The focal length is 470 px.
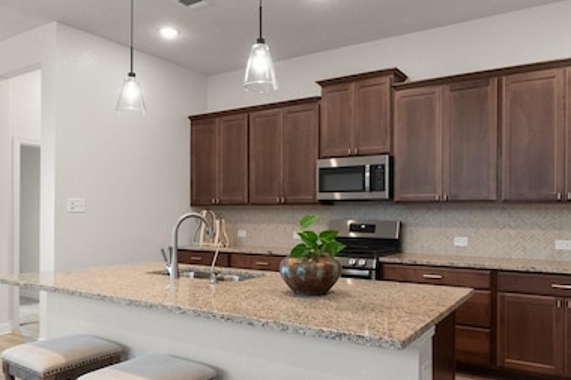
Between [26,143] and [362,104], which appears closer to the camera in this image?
[362,104]

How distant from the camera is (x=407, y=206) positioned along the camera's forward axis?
4.31m

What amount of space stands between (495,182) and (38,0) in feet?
12.7

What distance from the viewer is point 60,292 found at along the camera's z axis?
89.8 inches

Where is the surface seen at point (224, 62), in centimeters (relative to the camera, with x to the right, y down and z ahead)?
(-66, -141, 535)

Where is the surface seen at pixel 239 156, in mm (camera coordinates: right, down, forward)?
(-488, -349, 5173)

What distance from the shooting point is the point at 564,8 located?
145 inches

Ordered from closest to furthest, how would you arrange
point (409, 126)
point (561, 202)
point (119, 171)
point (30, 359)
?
point (30, 359), point (561, 202), point (409, 126), point (119, 171)

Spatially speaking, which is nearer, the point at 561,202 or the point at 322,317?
the point at 322,317

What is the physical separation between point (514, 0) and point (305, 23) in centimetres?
170

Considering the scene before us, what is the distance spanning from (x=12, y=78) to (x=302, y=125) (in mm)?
3097

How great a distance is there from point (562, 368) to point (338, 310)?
7.48 feet

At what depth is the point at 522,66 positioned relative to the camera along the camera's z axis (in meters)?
3.53

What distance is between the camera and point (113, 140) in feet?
15.4

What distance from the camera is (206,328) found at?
211cm

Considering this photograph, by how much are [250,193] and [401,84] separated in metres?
1.95

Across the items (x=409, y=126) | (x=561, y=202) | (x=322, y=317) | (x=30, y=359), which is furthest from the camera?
(x=409, y=126)

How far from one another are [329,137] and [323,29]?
0.97 metres

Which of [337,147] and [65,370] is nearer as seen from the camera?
[65,370]

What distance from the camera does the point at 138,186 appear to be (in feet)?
16.3

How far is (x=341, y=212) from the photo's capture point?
4.69 m

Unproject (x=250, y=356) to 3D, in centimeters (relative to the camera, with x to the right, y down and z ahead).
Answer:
(-15, 71, 198)

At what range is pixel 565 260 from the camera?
355cm
